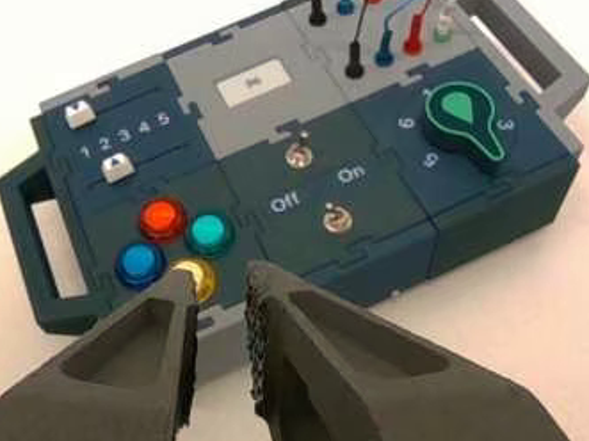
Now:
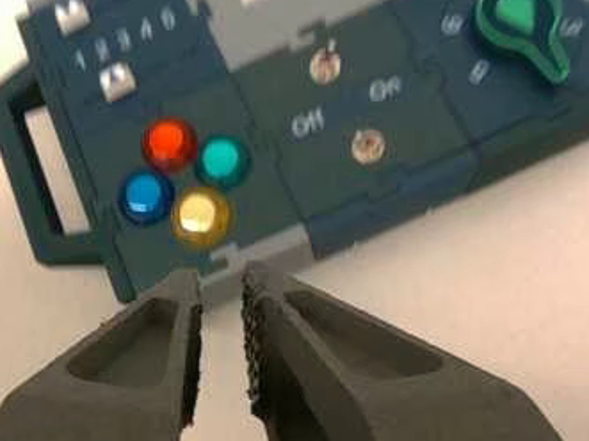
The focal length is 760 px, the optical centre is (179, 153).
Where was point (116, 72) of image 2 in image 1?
[117, 157]
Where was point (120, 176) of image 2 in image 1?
[117, 247]
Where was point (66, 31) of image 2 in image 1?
[74, 124]
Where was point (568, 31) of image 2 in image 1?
[504, 127]
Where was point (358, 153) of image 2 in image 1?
[329, 226]
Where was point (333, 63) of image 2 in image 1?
[306, 153]
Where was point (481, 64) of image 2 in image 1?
[432, 154]
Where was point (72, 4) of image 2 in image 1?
[80, 104]
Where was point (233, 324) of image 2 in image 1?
[216, 402]
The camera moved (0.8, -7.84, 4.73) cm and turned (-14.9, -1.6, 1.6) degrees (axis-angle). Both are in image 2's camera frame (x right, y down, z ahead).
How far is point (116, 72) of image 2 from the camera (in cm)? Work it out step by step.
Same point in image 1: (117, 157)
Lens distortion: small
Corrected for the turn = (117, 157) rotated by (14.9, 1.6, -1.6) degrees = (134, -43)
Parallax in y = -43 - 72 = -115 px
Pixels from centre = -43 - 153 = -196 px
Depth = (focal length * move down - pixels from centre * move ahead) / parallax = (760 * (-7.84) - (-196) * 4.73) / (-115) = (-5958.4 - (-927.08)) / (-115) = -5031.32 / (-115) = 43.8 cm
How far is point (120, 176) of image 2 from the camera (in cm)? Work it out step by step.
Same point in image 1: (117, 247)
Lens distortion: small
Corrected for the turn = (117, 247) rotated by (14.9, 1.6, -1.6) degrees = (138, 50)
Parallax in y = 50 - 176 = -126 px
Pixels from centre = 50 - 153 = -103 px
Depth = (focal length * move down - pixels from centre * move ahead) / parallax = (760 * (-7.84) - (-103) * 4.73) / (-126) = (-5958.4 - (-487.19)) / (-126) = -5471.21 / (-126) = 43.4 cm
